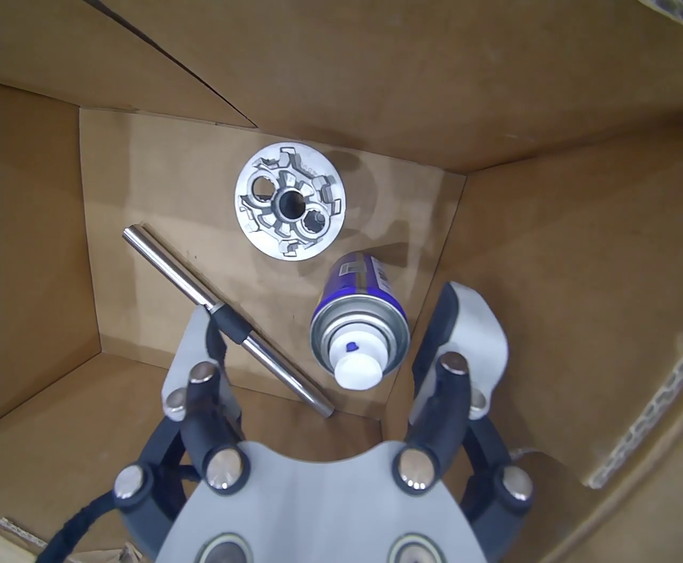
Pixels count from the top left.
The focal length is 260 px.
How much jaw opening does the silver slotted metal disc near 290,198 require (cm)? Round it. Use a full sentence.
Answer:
The real-world width of the silver slotted metal disc near 290,198 is close to 6 cm.
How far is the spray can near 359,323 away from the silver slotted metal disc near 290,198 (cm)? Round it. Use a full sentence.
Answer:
A straight line from the spray can near 359,323 to the silver slotted metal disc near 290,198 would be 8 cm long.
